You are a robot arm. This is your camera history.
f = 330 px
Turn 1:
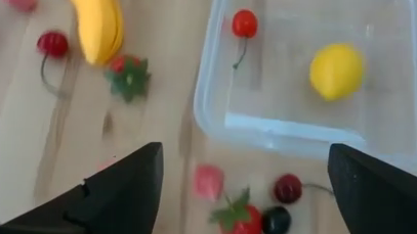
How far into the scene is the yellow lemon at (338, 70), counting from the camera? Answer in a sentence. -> The distance from the camera to the yellow lemon at (338, 70) comes out to 26.3 cm.
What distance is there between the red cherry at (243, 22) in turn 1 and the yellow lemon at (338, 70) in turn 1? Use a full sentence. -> The 3D distance between the red cherry at (243, 22) in turn 1 and the yellow lemon at (338, 70) in turn 1 comes to 9.0 cm.
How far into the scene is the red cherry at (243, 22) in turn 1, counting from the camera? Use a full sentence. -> Seen from the camera, the red cherry at (243, 22) in turn 1 lies at a depth of 28.5 cm.
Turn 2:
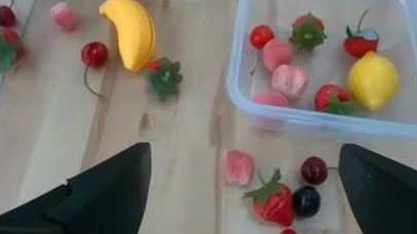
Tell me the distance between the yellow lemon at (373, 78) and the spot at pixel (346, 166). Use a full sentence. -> The Euclidean distance from the yellow lemon at (373, 78) to the spot at pixel (346, 166) measures 21.5 cm.
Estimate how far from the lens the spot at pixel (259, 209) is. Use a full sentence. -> The distance from the camera to the spot at pixel (259, 209) is 26.0 cm.
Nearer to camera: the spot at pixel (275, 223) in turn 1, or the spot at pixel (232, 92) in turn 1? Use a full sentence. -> Checking the spot at pixel (275, 223) in turn 1 against the spot at pixel (232, 92) in turn 1, the one with less depth is the spot at pixel (275, 223) in turn 1.
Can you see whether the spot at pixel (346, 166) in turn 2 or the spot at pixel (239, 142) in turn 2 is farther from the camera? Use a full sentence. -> Of the spot at pixel (346, 166) in turn 2 and the spot at pixel (239, 142) in turn 2, the more distant from the viewpoint is the spot at pixel (239, 142) in turn 2.
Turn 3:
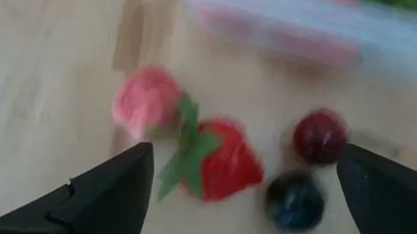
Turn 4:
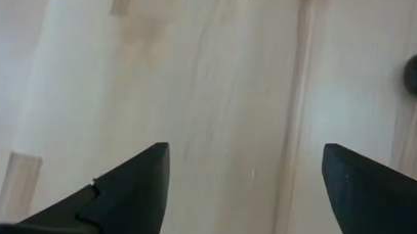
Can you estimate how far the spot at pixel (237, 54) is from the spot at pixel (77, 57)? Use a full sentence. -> Going straight from the spot at pixel (77, 57) to the spot at pixel (237, 54) covers 10.1 cm.
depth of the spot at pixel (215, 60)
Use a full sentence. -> As far as I can tell, the spot at pixel (215, 60) is 19.6 cm from the camera.
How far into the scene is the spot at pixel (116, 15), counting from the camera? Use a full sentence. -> From the lens, the spot at pixel (116, 15) is about 20.8 cm away.
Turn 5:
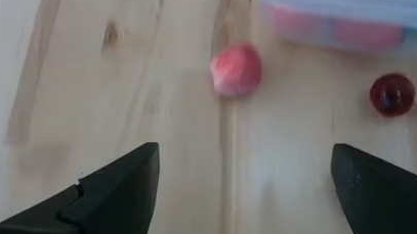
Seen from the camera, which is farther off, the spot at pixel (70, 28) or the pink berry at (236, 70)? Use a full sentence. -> Of the spot at pixel (70, 28) and the pink berry at (236, 70), the more remote from the camera is the spot at pixel (70, 28).
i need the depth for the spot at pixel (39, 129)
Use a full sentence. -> The spot at pixel (39, 129) appears at a camera distance of 18.3 cm.
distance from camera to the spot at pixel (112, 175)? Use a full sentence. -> The image puts the spot at pixel (112, 175) at a depth of 8.1 cm.
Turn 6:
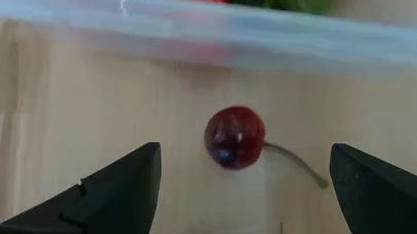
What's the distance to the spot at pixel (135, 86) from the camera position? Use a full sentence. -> The spot at pixel (135, 86) is at a depth of 14.0 cm.
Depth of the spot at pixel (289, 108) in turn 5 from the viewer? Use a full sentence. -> The spot at pixel (289, 108) in turn 5 sits 18.4 cm from the camera.
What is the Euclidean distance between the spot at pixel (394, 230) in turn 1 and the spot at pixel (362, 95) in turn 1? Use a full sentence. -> The segment joining the spot at pixel (394, 230) in turn 1 and the spot at pixel (362, 95) in turn 1 has a length of 24.5 cm.
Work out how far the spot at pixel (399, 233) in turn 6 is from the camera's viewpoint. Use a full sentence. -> The spot at pixel (399, 233) in turn 6 appears at a camera distance of 7.3 cm.
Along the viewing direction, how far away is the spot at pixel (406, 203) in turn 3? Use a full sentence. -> The distance from the camera to the spot at pixel (406, 203) in turn 3 is 7.4 cm.
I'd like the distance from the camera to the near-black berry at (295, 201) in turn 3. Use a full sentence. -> Relative to the camera, the near-black berry at (295, 201) in turn 3 sits at a depth of 12.2 cm.
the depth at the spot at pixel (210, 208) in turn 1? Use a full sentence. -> The depth of the spot at pixel (210, 208) in turn 1 is 26.7 cm.
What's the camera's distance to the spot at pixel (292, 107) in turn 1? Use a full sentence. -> The depth of the spot at pixel (292, 107) in turn 1 is 29.0 cm.
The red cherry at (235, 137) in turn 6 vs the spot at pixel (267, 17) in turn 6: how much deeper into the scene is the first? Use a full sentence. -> The additional distance from the camera to the red cherry at (235, 137) in turn 6, beyond the spot at pixel (267, 17) in turn 6, is 4.1 cm.
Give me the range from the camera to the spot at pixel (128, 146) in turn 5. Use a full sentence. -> The image puts the spot at pixel (128, 146) in turn 5 at a depth of 18.0 cm.
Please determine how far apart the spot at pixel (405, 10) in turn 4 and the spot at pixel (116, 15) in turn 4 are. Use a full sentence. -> The 3D distance between the spot at pixel (405, 10) in turn 4 and the spot at pixel (116, 15) in turn 4 comes to 17.2 cm.
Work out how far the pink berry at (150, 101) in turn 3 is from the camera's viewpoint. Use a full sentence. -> The image puts the pink berry at (150, 101) in turn 3 at a depth of 12.5 cm.
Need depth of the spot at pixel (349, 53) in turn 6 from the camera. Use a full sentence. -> As far as I can tell, the spot at pixel (349, 53) in turn 6 is 7.8 cm from the camera.
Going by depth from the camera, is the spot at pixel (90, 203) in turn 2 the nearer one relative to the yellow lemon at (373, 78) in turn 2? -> Yes.
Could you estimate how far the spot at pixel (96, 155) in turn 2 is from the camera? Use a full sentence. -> In camera coordinates, the spot at pixel (96, 155) in turn 2 has a depth of 29.5 cm.
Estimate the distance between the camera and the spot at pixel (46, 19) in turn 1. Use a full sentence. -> The distance between the lens and the spot at pixel (46, 19) in turn 1 is 30.7 cm.
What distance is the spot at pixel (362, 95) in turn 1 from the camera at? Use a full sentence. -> As far as I can tell, the spot at pixel (362, 95) in turn 1 is 29.5 cm from the camera.
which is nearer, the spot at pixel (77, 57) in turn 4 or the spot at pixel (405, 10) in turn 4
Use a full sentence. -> Looking at the spot at pixel (77, 57) in turn 4 and the spot at pixel (405, 10) in turn 4, the camera sits closer to the spot at pixel (405, 10) in turn 4.
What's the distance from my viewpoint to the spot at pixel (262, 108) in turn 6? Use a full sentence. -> The spot at pixel (262, 108) in turn 6 sits 14.1 cm from the camera.
